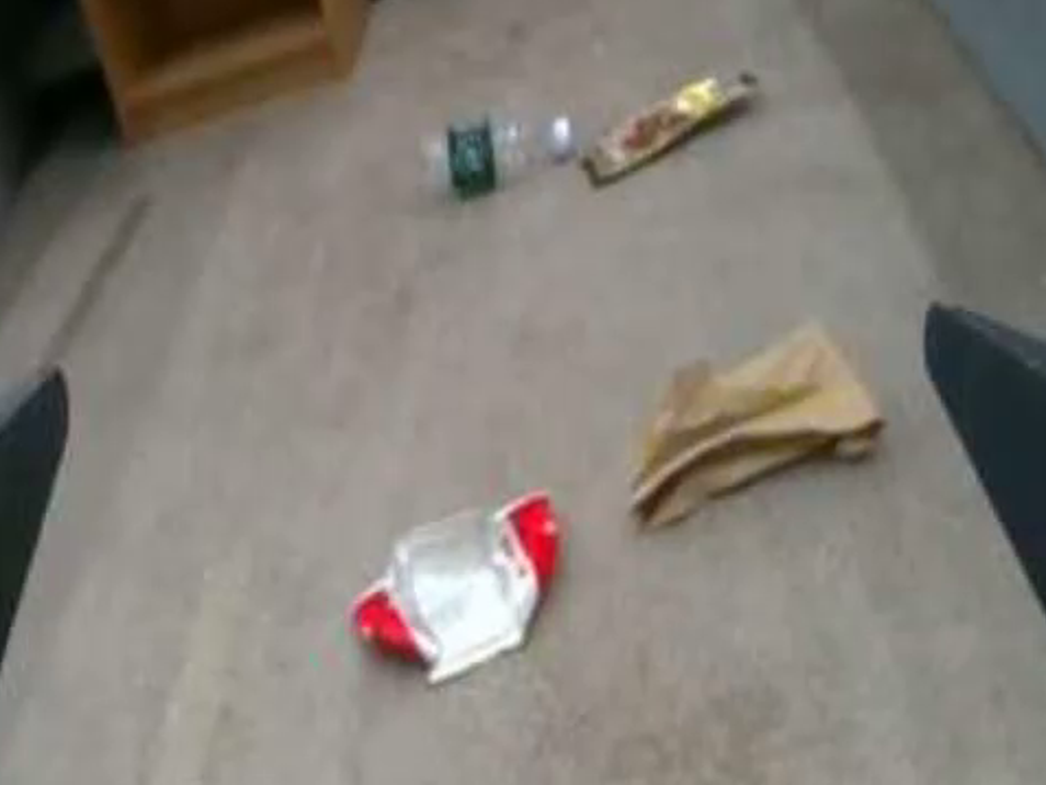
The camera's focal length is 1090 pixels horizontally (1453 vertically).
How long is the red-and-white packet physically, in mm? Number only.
155
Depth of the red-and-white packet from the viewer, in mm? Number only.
774
